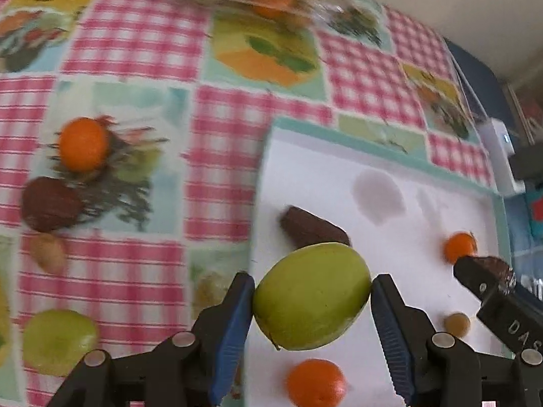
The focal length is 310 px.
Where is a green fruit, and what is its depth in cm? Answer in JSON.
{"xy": [313, 293], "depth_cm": 9.9}
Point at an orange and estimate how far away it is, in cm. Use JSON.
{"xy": [316, 384], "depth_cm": 16.6}
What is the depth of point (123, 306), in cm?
16.0
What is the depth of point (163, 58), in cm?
21.6
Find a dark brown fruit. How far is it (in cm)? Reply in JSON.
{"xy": [50, 204], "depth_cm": 13.7}
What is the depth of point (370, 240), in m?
0.251
